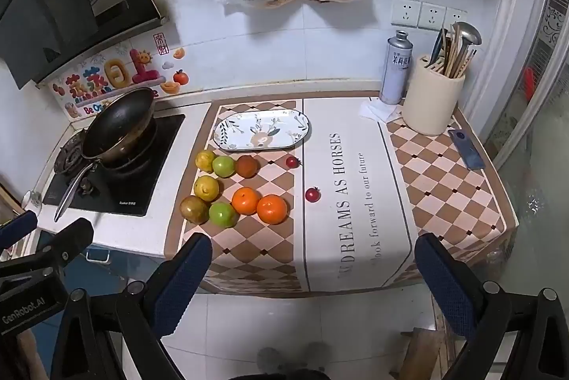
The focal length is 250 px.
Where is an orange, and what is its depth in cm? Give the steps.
Location: (271, 207)
Edge pixels: (256, 209), (287, 209)
Size in the image = 287 - 256 = 31 px
Physical size ≈ 6.7 cm
Distance = focal length × physical size / size in the image = 250 × 6.7 / 31 = 54.0 cm
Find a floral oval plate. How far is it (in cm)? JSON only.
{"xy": [265, 128], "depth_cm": 71.0}
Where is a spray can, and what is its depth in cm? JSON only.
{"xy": [399, 48], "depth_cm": 62.4}
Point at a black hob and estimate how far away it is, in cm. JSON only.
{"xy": [124, 191], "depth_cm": 57.9}
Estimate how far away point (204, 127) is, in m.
0.741
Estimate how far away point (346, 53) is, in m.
0.730
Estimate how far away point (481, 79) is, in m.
0.661
